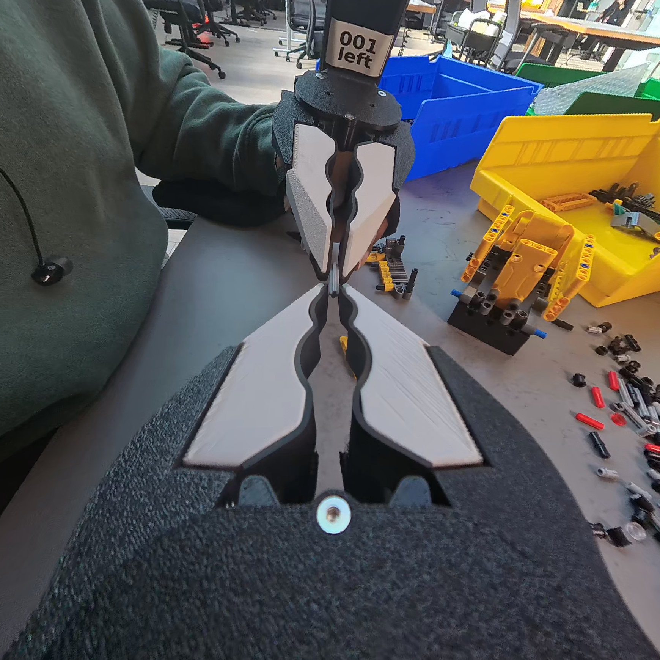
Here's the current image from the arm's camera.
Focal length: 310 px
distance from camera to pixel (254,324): 24.5 cm
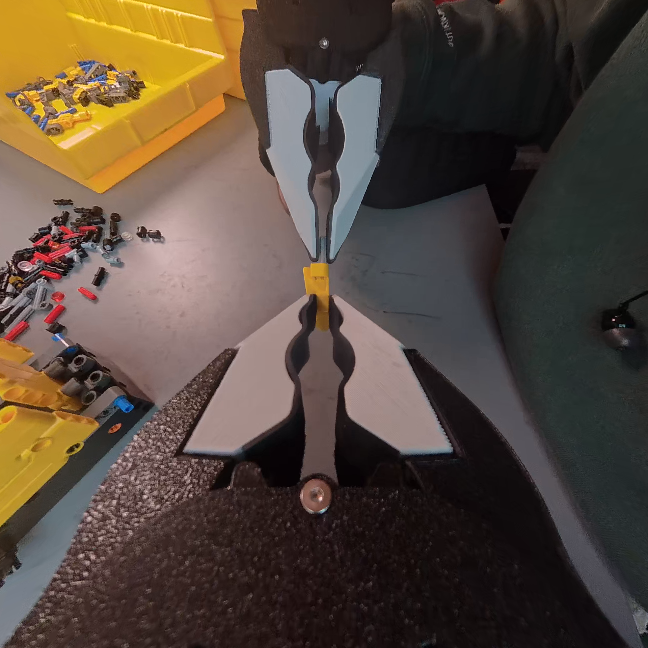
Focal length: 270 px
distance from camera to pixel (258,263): 22.8 cm
